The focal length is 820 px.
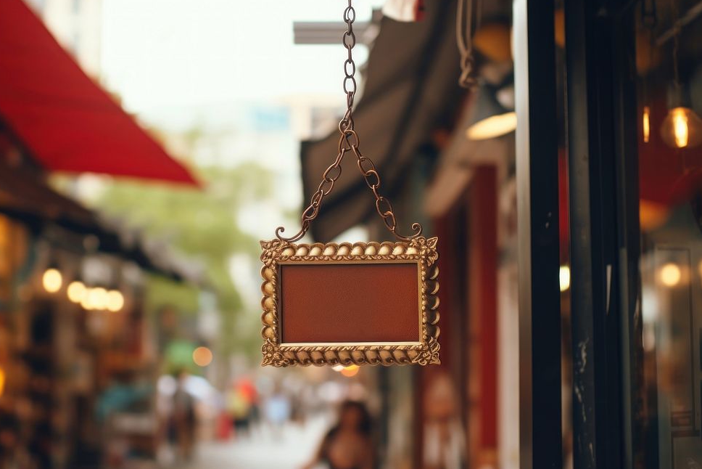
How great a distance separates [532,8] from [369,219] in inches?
293

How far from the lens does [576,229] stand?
2.19 meters

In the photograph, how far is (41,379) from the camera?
36.8ft

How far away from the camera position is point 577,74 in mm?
2217

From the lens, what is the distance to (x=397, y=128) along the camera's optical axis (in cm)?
644

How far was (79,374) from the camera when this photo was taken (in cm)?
1285

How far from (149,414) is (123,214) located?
34.6ft

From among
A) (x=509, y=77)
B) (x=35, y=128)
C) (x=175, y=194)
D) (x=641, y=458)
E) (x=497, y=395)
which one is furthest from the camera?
(x=175, y=194)

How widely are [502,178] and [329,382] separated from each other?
44322 mm

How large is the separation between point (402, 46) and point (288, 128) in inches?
2561

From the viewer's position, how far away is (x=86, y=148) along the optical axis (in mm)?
7985

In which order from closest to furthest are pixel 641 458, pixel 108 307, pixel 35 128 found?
1. pixel 641 458
2. pixel 35 128
3. pixel 108 307

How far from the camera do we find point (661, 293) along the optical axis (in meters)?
2.10

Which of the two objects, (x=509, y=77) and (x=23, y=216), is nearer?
(x=509, y=77)

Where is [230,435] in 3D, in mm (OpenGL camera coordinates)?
(-3824, -6389, -26096)

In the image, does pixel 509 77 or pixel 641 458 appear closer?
pixel 641 458

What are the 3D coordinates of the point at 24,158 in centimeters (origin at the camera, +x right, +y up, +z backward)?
(-428, 99, -1071)

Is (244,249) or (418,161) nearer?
(418,161)

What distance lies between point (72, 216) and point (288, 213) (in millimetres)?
21723

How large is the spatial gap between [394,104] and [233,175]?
23481 millimetres

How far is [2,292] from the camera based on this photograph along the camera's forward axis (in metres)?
9.77

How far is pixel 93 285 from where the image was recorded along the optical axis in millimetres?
13678

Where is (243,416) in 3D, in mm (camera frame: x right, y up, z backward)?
(-3396, -5729, -25828)
